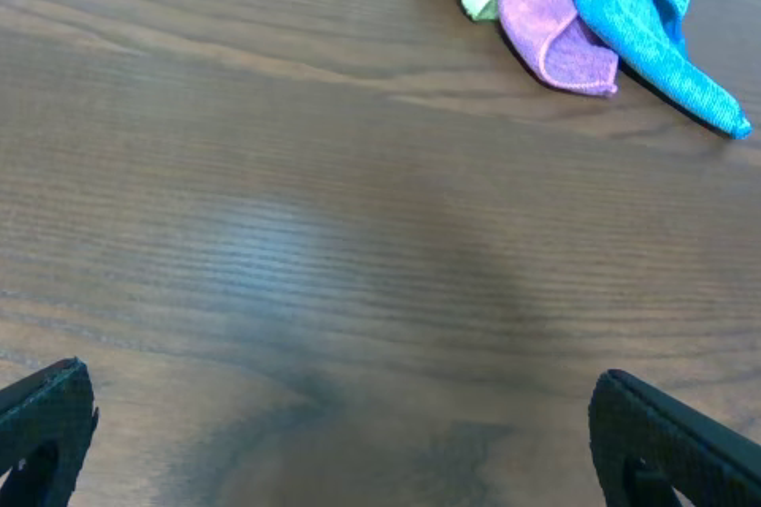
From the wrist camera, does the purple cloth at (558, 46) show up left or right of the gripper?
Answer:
right
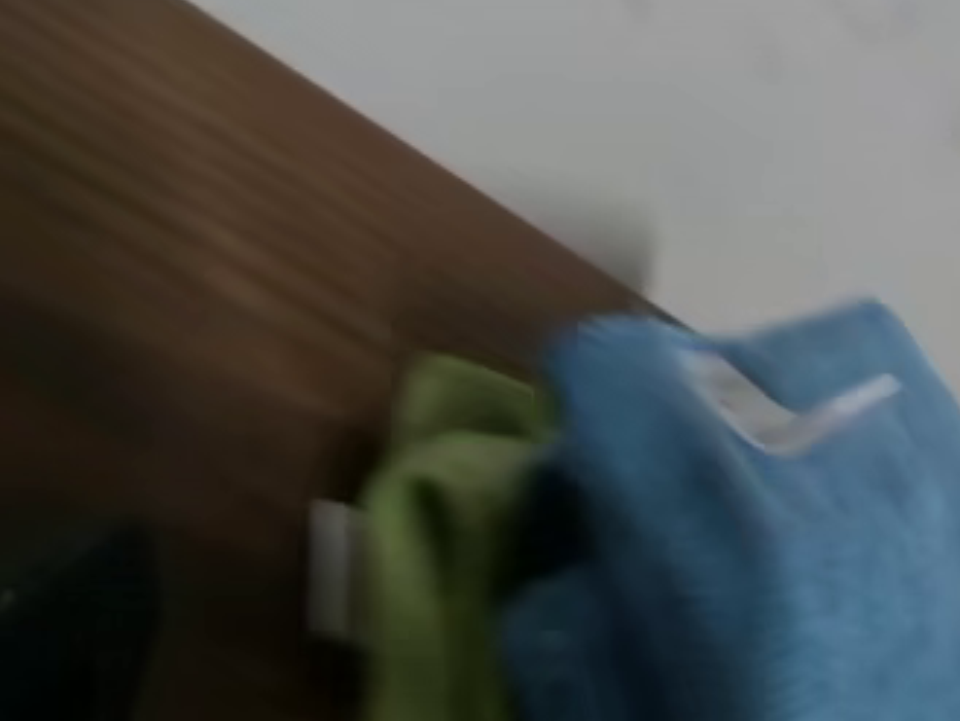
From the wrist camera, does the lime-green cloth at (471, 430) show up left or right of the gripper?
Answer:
left
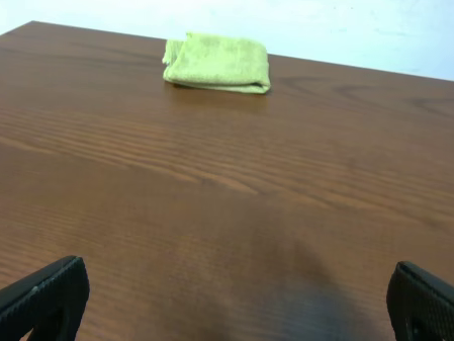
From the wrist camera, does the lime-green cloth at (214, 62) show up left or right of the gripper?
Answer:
left
